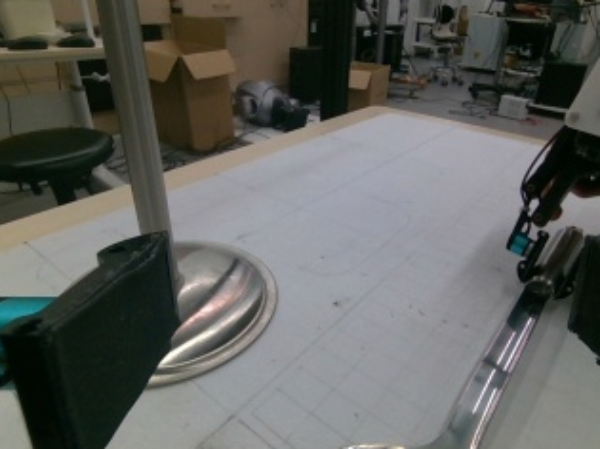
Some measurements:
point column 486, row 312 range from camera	28cm
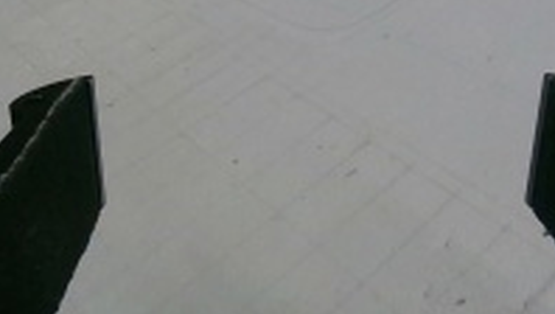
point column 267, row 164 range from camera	23cm
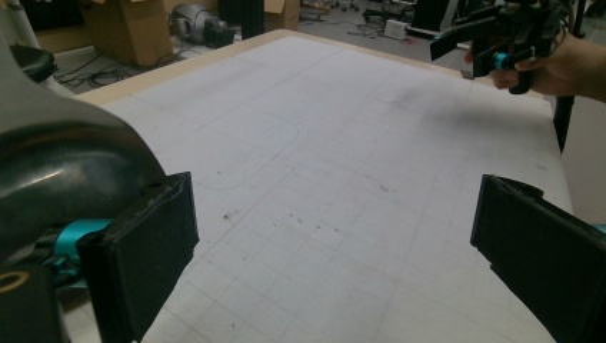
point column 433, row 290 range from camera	21cm
